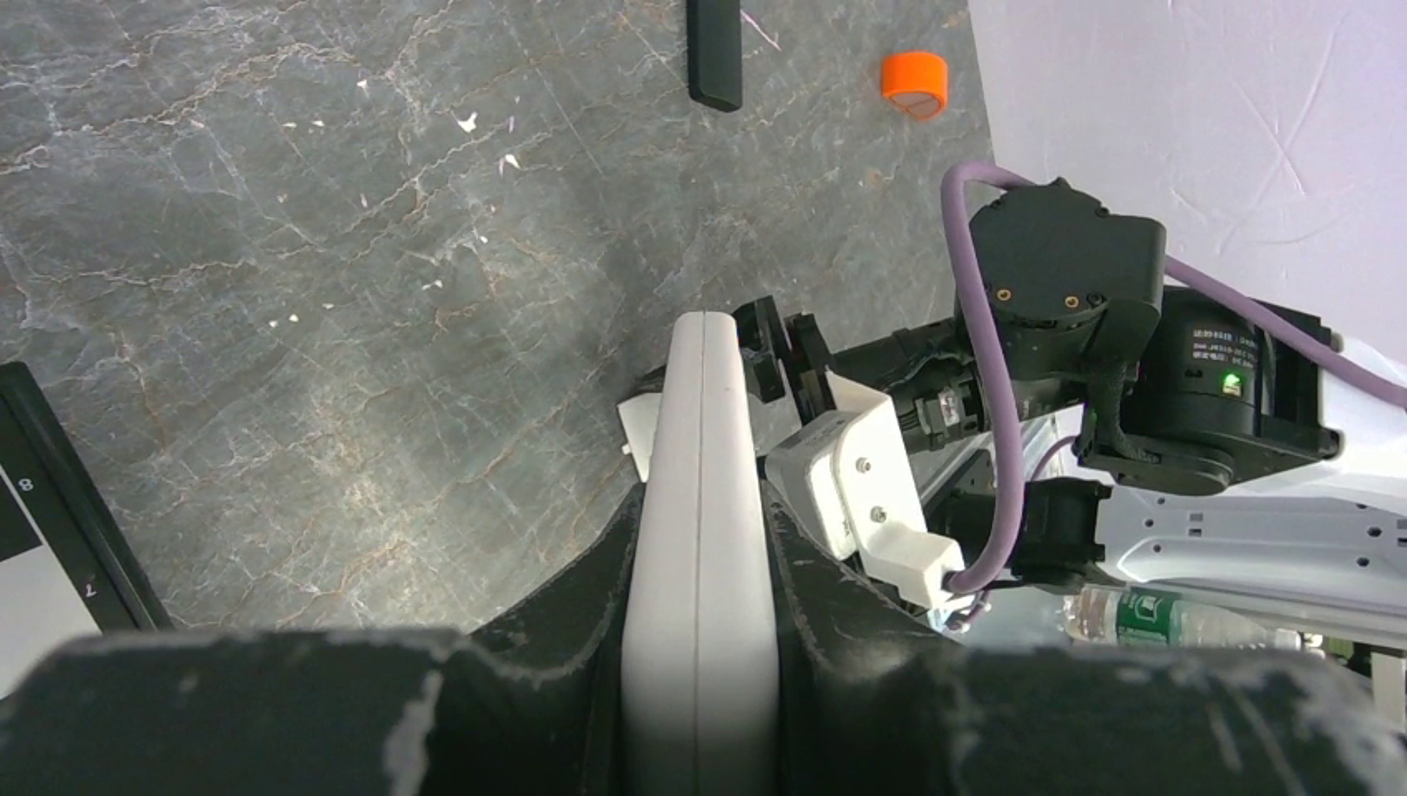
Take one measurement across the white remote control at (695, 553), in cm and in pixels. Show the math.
Actual span ≈ 1.6 cm
Edge pixels: (636, 553), (767, 553)
Span in pixels = 767 − 636 = 131 px
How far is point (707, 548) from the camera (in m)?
0.09
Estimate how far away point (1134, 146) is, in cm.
70.3
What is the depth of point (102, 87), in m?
0.23
